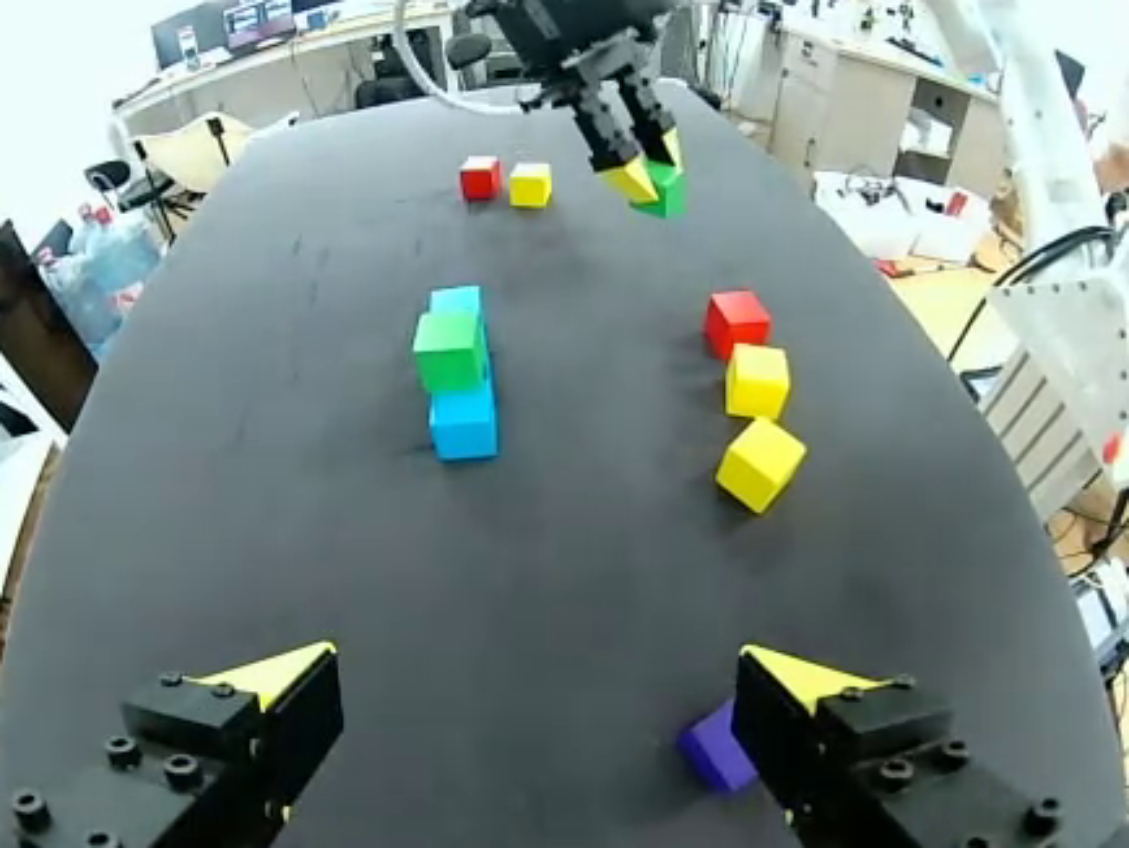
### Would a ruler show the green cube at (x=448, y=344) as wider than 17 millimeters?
Yes.

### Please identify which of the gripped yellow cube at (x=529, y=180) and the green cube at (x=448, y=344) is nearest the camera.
The green cube.

